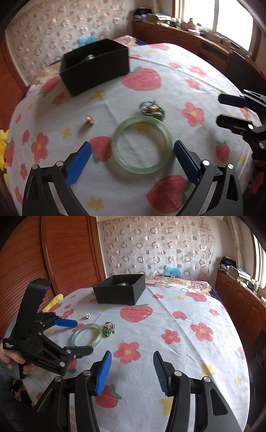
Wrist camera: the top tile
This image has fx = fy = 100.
nearer of the bedspread at (174, 86) and the small pinkish stud at (89, 119) ... The small pinkish stud
lens-to-spot at pixel (112, 168) distance ... 3.9 inches
true distance the spot at pixel (124, 40) to the spot at pixel (104, 186) ... 55.4 inches
range to the black box at (95, 66) ... 5.9 inches
farther object (the spot at pixel (57, 81) | the green-stone brooch at (153, 109)) ... The spot at pixel (57, 81)
